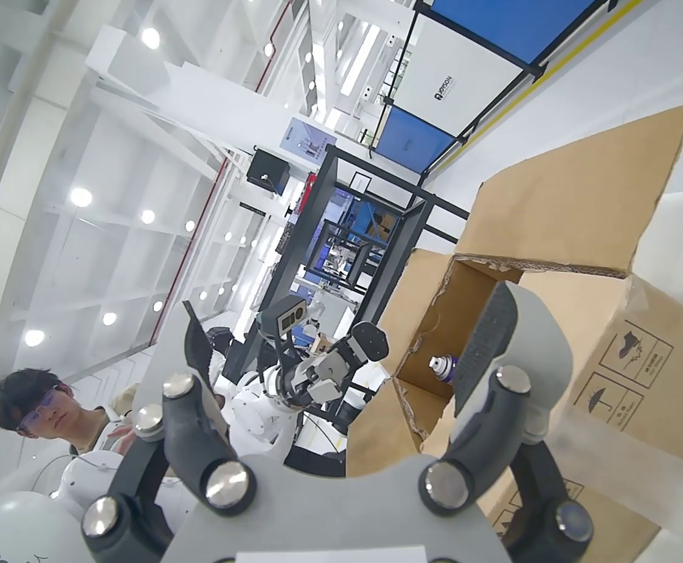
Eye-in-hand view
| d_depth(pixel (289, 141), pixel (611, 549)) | 12 ft. |
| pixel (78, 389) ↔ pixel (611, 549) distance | 18 ft. |
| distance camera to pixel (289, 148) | 12 ft. |
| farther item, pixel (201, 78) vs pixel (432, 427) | Pixel (201, 78). |
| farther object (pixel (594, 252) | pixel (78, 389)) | Pixel (78, 389). |
